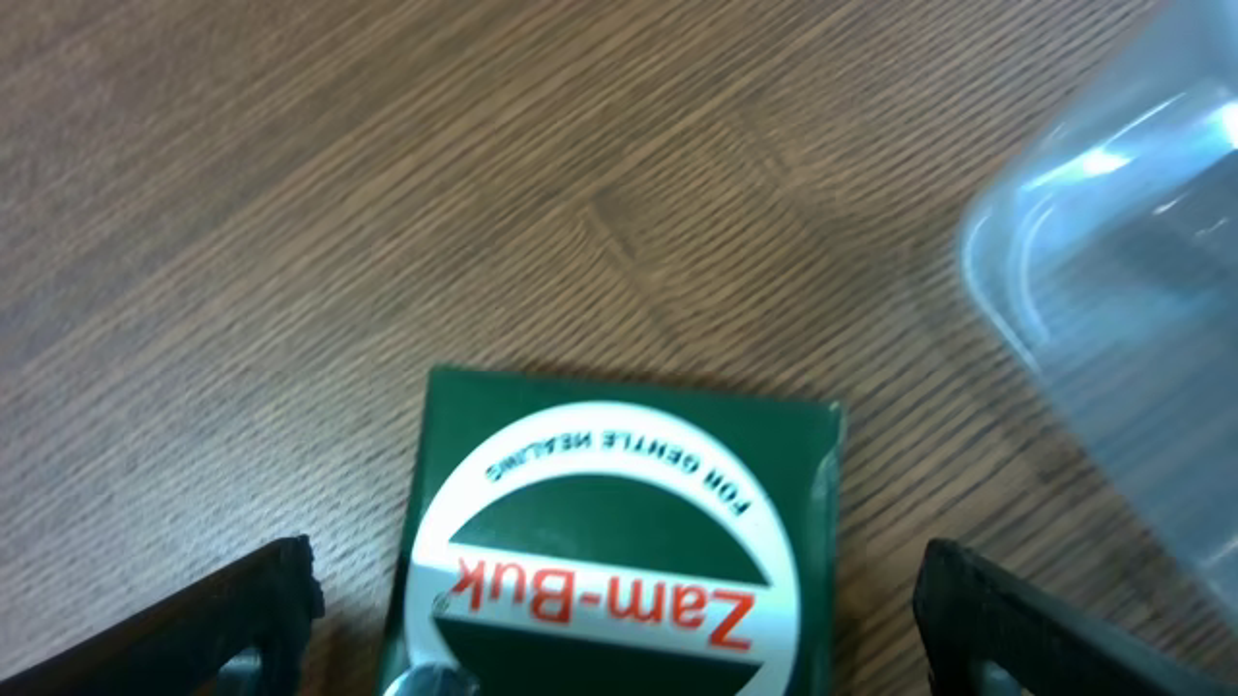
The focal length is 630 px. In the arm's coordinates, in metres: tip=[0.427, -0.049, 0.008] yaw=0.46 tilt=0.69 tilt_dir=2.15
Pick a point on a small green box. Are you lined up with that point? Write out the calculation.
Small green box: pixel (616, 571)
Spot straight below the gripper: (614, 571)
Offset right in the picture ~ 0.001 m
Offset up in the picture ~ 0.000 m
Picture right, in the arm's axes = (cos(yaw), sin(yaw)) = (cos(0.46), sin(0.46)) = (0.896, 0.444)
Picture up, in the arm's axes = (-sin(yaw), cos(yaw)) = (-0.444, 0.896)
Move = offset right * picture right + offset up * picture up = 0.001 * (0.896, 0.444) + 0.000 * (-0.444, 0.896) = (0.001, 0.000) m
Goal = tip + move = (0.427, -0.049) + (0.001, 0.000) = (0.428, -0.049) m
Distance to move = sqrt(0.001**2 + 0.000**2) = 0.001 m
Lined up (within 0.02 m)? 0.001 < 0.02, so yes
